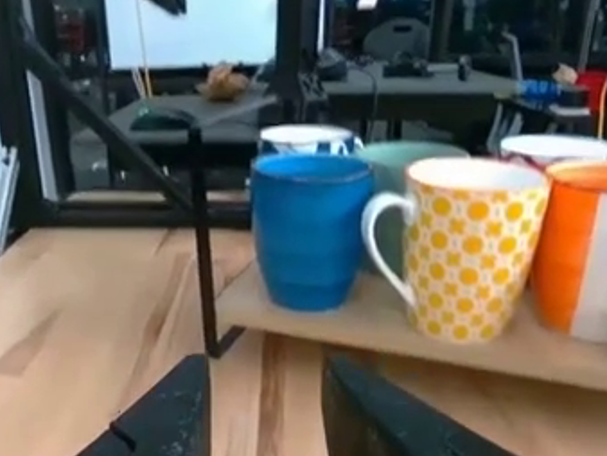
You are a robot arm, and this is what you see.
Teleop check — nudging the hand 200 millimeters forward, would it still be short of the mugs located at 311,237? True or false?
True.

find the forward offset of the pale board located at 476,352 from the fingertips along the tool axis
Tell me briefly.
Approx. 236 millimeters.

With respect to the gripper, is the mugs located at 311,237 located on the left or on the right? Tell me briefly.
Right, judging by the image.

How far should you strafe to line up with the pale board located at 476,352? Tell me briefly.
Should be 154 millimeters to the right.

